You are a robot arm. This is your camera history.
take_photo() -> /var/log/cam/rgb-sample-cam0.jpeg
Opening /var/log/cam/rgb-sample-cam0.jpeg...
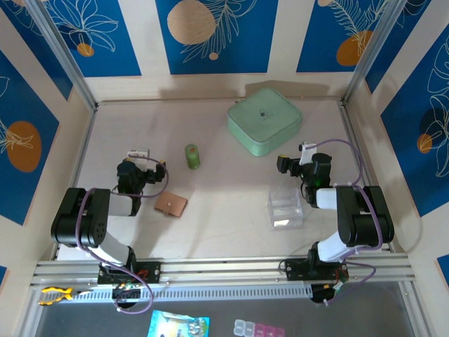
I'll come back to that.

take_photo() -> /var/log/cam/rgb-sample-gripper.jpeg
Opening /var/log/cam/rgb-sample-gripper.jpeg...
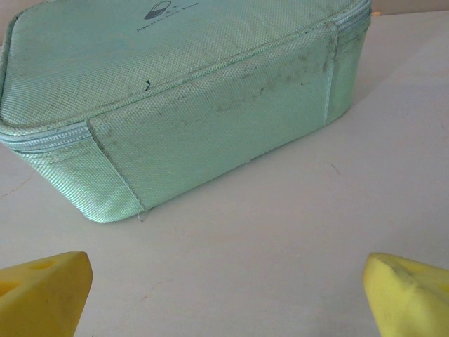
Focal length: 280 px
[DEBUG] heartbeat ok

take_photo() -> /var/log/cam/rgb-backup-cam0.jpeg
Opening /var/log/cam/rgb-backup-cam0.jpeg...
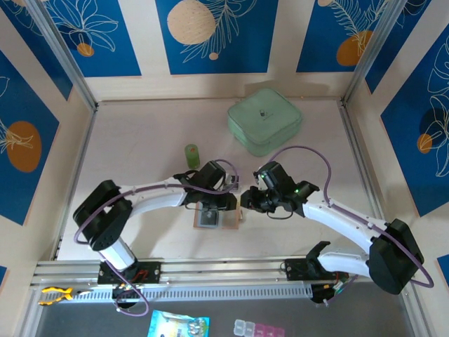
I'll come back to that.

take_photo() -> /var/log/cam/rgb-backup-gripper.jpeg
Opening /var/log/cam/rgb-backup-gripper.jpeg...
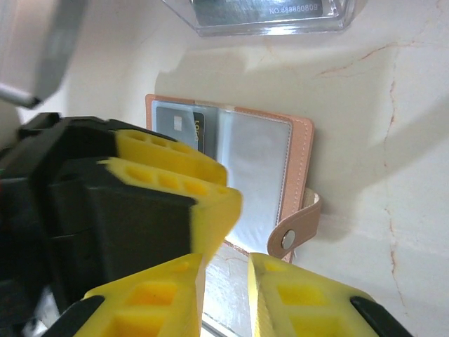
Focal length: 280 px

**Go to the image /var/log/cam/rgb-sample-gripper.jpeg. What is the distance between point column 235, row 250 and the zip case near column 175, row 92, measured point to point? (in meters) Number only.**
0.104

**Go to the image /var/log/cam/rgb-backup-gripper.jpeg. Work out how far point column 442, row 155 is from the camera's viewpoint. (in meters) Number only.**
0.125

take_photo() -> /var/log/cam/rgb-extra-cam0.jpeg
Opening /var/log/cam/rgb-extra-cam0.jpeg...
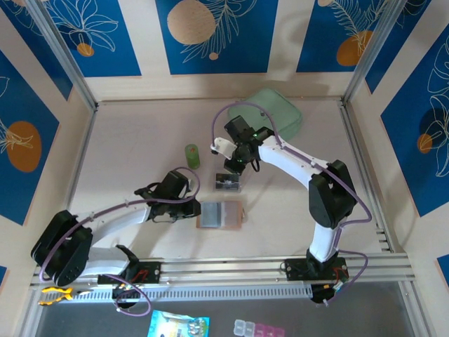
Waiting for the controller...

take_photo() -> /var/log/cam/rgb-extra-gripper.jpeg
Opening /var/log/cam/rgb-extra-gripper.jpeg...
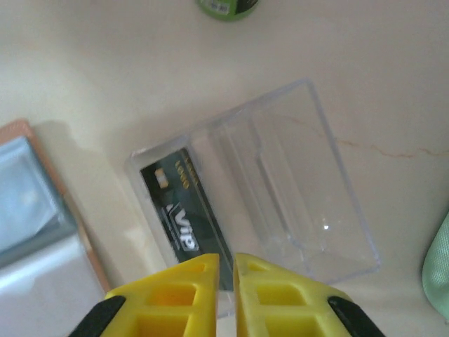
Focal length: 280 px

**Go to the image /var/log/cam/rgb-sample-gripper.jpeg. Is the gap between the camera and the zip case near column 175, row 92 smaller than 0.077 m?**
no

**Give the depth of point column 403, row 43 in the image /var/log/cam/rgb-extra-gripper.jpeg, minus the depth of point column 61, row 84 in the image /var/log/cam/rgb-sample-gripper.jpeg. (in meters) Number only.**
0.027

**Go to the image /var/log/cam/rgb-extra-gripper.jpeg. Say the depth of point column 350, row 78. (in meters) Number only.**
0.195

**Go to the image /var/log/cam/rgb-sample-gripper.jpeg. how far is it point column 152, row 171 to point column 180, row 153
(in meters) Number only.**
0.022

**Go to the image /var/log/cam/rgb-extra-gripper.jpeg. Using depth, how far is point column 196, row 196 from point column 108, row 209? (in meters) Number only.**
0.080

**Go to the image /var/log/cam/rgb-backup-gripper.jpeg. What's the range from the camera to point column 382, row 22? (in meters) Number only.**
0.129

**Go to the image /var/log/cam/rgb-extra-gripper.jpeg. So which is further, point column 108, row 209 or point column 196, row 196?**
point column 108, row 209

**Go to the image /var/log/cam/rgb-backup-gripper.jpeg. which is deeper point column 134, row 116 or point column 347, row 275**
point column 134, row 116

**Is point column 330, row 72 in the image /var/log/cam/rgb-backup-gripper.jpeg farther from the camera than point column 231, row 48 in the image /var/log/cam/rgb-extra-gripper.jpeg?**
no

